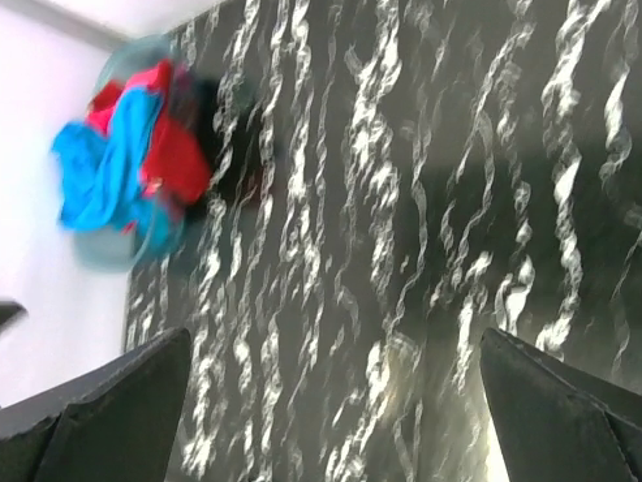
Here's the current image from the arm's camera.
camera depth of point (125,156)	78.6cm
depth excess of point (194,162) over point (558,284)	28.9cm
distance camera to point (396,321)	51.0cm
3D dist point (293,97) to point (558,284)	41.0cm
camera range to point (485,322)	44.7cm
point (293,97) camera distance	66.9cm
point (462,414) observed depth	44.7cm
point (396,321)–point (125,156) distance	50.6cm
